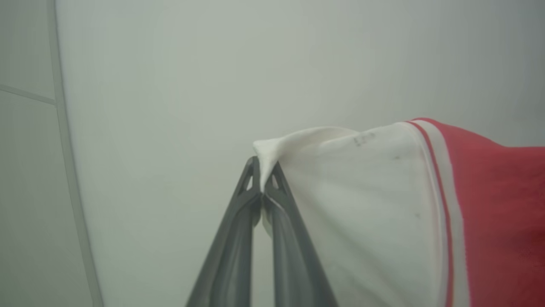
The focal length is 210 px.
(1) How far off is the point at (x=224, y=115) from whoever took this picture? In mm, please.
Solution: Somewhere near 502mm.
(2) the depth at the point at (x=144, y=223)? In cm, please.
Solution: 60.7cm, roughly.
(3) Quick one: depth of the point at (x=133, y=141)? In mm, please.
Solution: The camera is 539mm from the point at (x=133, y=141).
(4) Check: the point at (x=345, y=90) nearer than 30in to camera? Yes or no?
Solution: Yes
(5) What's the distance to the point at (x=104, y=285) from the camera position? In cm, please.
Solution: About 58.6cm from the camera.
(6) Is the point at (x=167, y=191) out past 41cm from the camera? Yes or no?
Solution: Yes
